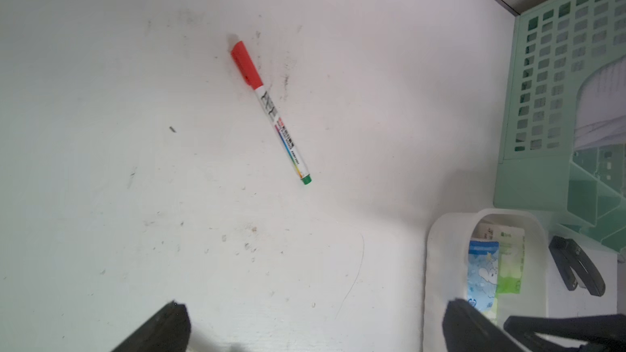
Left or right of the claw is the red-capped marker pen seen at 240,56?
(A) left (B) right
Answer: A
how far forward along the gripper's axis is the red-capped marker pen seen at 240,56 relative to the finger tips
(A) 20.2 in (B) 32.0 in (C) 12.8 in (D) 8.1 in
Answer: D
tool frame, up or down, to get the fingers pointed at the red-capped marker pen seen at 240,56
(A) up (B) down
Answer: A
